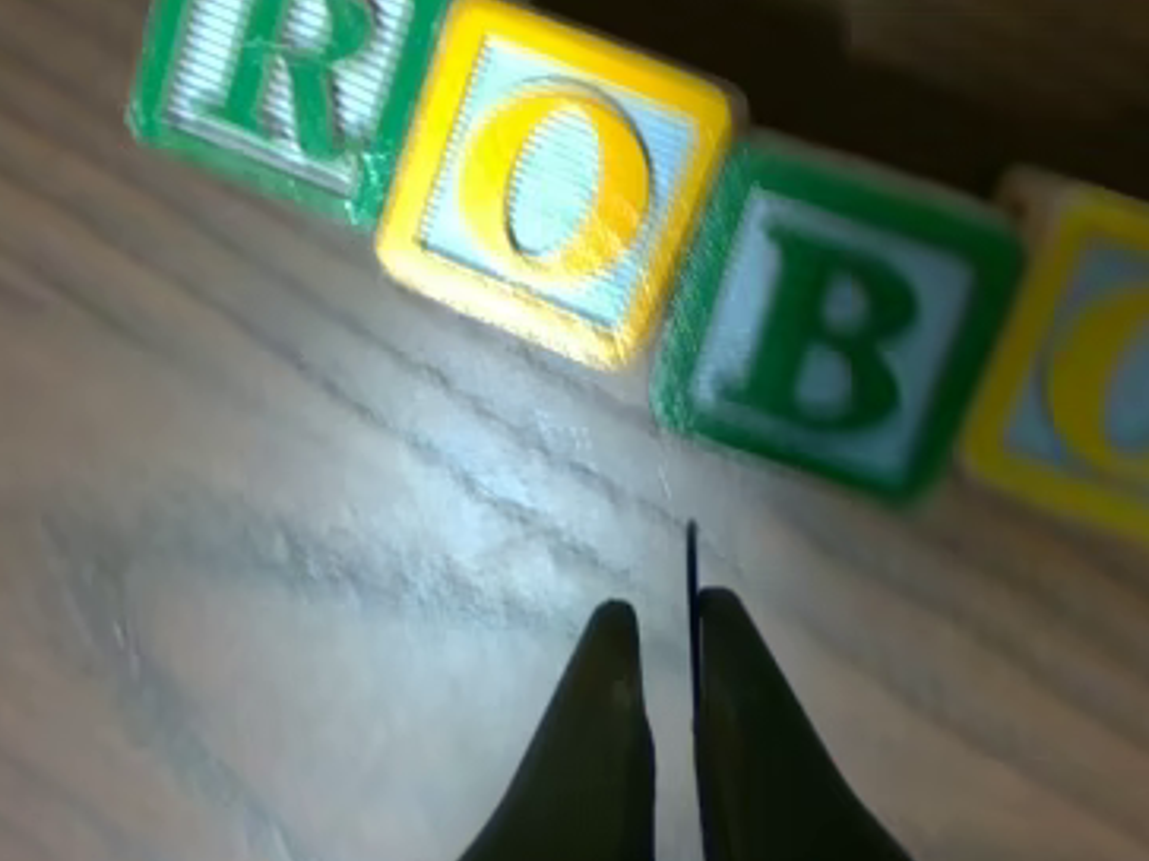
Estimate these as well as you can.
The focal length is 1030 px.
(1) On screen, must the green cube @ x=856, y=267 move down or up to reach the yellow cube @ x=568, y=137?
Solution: Up.
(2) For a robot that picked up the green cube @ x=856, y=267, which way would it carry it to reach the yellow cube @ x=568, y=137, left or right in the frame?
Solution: Left.
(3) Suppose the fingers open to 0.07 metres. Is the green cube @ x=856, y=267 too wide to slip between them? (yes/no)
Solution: No.
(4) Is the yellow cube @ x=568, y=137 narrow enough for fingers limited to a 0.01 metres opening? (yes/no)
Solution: No.
